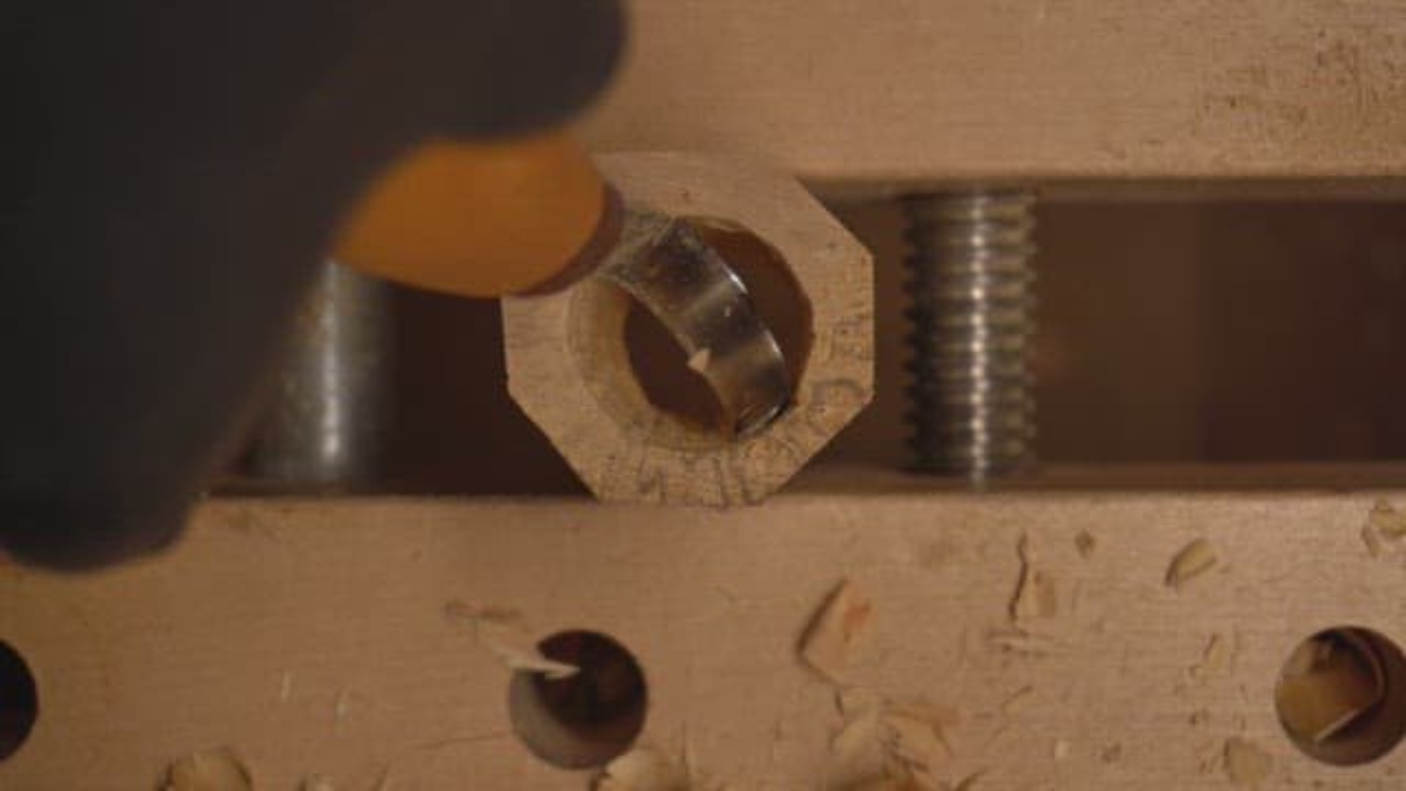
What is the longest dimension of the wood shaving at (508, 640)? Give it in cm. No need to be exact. 2
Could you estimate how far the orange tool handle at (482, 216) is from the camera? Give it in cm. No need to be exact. 30
